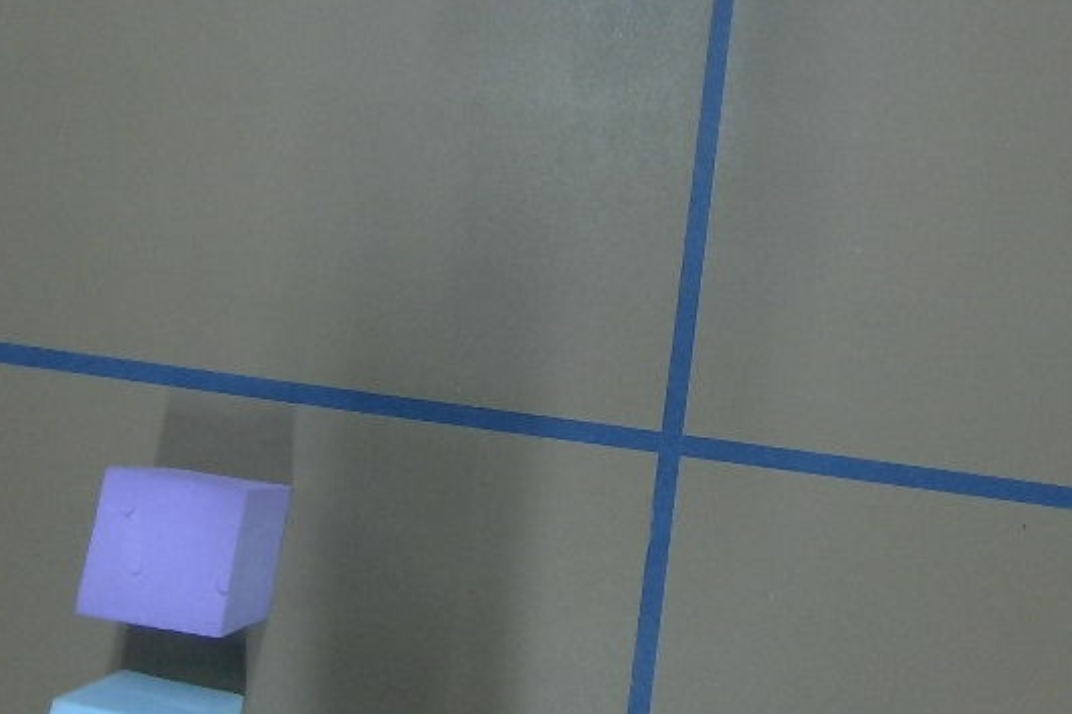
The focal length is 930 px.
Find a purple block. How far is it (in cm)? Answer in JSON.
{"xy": [184, 551], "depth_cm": 37.8}
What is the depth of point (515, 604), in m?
0.428
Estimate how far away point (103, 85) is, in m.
0.474
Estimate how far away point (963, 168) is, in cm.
45.0
